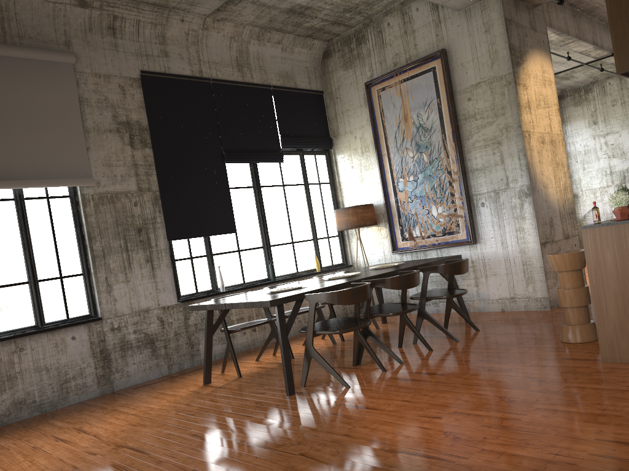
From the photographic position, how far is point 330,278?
7.15 meters

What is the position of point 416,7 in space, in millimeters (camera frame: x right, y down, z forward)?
(1661, -4015, 8894)

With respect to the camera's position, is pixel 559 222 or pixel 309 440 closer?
pixel 309 440

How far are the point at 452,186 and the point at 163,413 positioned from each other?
5.61 metres

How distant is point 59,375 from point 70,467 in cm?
257

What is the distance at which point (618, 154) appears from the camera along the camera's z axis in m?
17.1

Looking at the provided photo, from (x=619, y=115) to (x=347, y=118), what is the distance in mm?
11264

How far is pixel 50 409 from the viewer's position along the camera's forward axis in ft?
21.7

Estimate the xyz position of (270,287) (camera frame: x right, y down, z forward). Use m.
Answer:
(-0.61, 0.48, 7.52)

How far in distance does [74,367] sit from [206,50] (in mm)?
5228

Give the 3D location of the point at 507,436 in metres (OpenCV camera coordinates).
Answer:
(1.29, 1.24, 3.65)

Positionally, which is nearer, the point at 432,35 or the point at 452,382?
the point at 452,382

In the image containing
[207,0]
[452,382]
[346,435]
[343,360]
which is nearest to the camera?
[346,435]

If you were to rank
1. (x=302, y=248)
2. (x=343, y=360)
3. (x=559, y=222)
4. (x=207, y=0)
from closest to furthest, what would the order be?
(x=343, y=360), (x=207, y=0), (x=559, y=222), (x=302, y=248)

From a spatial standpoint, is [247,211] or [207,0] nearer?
[207,0]

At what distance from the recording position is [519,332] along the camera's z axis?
6801mm

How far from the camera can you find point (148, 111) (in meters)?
7.95

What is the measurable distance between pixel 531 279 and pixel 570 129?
12.1 metres

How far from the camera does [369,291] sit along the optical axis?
5.78 metres

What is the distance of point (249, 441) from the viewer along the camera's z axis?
14.4 feet

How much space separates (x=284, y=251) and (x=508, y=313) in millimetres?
3834

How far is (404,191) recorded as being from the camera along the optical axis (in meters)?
9.44

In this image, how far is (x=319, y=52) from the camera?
34.1ft
